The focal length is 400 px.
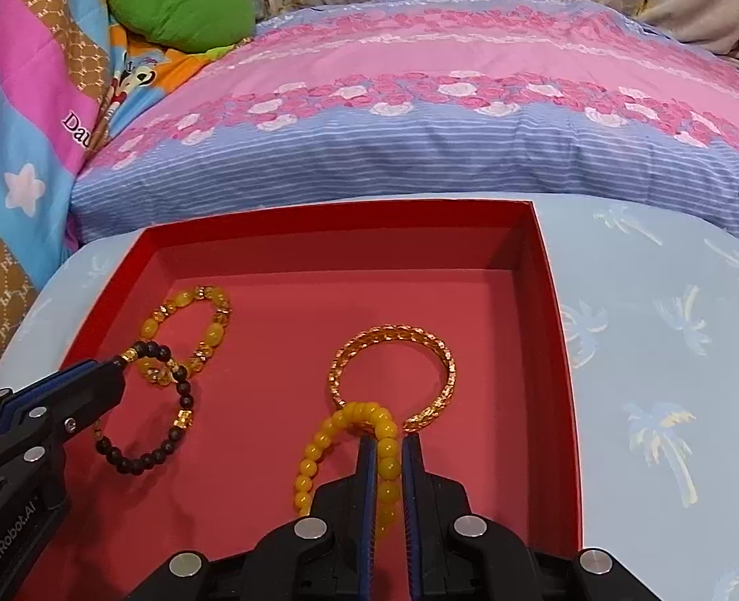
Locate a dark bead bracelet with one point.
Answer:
(153, 428)

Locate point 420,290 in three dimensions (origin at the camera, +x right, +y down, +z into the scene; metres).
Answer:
(0.028, -0.006, 0.224)

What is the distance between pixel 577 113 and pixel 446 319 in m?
0.248

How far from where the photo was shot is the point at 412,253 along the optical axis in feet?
0.744

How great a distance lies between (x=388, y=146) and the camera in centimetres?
30.9

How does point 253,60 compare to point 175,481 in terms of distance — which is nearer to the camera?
point 175,481

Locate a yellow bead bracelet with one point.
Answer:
[313,456]

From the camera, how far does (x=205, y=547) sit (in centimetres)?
14.5

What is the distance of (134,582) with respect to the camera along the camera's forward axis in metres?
0.134

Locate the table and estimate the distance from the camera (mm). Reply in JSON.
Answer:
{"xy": [683, 407], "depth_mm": 149}

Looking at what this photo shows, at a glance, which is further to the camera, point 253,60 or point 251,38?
point 251,38

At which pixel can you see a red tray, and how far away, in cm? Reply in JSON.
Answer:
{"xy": [551, 317], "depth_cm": 14.7}

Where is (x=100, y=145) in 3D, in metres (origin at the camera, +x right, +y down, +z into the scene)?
(-0.372, -0.227, 0.443)

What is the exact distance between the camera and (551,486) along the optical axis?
120 millimetres

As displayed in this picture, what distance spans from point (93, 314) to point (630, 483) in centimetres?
28.8

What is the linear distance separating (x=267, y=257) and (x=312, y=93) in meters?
0.243

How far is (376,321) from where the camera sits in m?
0.215

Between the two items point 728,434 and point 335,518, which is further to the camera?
point 728,434

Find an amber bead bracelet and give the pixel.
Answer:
(192, 328)

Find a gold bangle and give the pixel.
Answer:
[393, 374]

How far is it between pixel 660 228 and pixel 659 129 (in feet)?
0.437

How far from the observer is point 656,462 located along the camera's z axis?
136mm

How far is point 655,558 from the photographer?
0.108 meters
